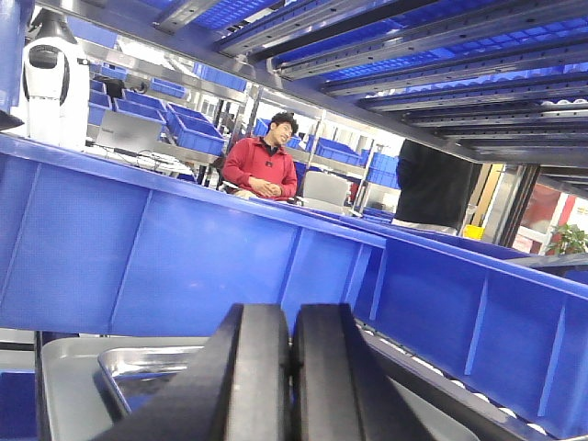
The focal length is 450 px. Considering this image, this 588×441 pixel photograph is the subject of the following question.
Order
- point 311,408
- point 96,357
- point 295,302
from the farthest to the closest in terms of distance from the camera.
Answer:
1. point 295,302
2. point 96,357
3. point 311,408

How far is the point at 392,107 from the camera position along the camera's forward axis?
1.000m

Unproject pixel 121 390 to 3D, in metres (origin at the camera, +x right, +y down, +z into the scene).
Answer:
(-0.130, 0.152, 0.367)

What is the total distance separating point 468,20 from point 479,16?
0.022 metres

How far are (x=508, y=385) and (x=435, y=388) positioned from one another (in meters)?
0.086

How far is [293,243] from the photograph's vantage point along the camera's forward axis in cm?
57.9

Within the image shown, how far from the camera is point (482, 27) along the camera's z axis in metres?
0.643

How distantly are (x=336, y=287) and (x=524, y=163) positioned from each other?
0.636 m

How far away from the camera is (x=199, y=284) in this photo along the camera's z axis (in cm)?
51.5

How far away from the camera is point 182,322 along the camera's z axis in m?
0.507

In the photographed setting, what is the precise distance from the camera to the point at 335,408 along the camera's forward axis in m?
0.078

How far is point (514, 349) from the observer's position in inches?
21.95

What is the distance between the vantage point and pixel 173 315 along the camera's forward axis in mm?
499

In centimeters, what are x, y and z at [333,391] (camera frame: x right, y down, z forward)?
(0.9, 3.5, 8.2)

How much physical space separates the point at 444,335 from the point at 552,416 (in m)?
0.162

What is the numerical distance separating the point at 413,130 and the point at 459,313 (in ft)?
1.687

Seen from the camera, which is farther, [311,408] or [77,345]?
[77,345]

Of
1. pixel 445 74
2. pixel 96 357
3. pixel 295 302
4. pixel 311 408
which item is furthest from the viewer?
pixel 445 74

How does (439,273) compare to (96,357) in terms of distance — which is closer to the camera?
(96,357)

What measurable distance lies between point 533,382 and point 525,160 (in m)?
0.624

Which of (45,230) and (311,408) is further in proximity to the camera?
(45,230)

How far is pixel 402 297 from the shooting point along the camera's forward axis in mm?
719

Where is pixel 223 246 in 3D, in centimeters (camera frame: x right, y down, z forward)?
(-6.9, 5.3, 52.3)
